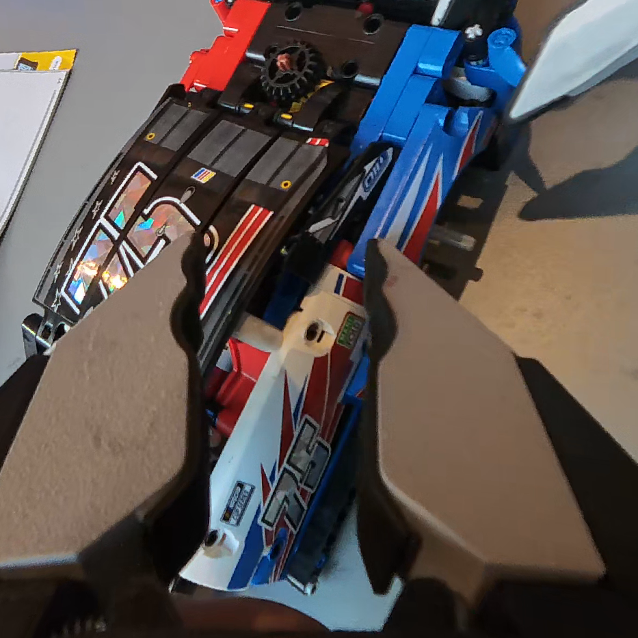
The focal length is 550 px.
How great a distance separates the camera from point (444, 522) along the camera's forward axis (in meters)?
0.070

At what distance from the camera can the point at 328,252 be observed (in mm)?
152

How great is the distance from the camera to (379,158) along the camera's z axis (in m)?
0.153

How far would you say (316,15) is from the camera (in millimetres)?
180

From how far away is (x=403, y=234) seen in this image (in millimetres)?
156

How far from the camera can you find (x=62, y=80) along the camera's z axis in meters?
0.302

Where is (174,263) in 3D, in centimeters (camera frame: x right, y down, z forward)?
(-3.1, -1.2, 11.4)

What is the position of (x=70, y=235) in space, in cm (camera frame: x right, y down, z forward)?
(-8.0, -2.7, 16.9)

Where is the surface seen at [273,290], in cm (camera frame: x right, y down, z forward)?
(-1.4, -0.9, 15.5)

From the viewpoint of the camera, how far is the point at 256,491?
14.7cm

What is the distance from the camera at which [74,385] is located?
0.279ft

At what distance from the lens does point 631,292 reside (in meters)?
0.173
